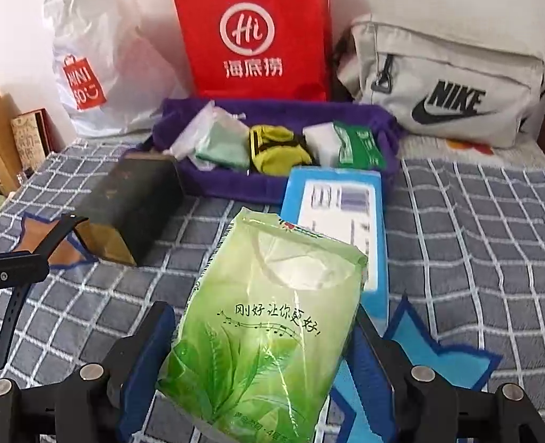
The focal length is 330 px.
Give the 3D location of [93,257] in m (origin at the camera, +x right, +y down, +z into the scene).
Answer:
(-0.201, 0.041, 0.329)

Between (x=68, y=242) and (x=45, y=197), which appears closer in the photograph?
(x=68, y=242)

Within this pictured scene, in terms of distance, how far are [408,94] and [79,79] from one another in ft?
1.712

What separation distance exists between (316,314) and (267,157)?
28.9cm

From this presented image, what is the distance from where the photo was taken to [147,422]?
201mm

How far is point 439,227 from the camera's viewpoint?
31.8cm

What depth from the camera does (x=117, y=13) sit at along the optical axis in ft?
1.252

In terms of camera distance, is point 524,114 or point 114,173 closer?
point 114,173

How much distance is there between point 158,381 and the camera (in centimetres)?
8.8

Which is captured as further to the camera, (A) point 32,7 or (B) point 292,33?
(A) point 32,7

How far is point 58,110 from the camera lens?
28.97 inches

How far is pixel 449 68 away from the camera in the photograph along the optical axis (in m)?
0.389

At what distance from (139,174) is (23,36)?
0.738m

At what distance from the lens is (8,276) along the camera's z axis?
145 mm

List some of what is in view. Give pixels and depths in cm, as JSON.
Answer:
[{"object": "Nike bag", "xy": [453, 87], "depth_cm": 39.7}]

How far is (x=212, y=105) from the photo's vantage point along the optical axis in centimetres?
42.9

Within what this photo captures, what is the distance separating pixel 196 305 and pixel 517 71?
0.552 m

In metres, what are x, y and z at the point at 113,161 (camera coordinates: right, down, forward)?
(-0.257, -0.098, 0.480)
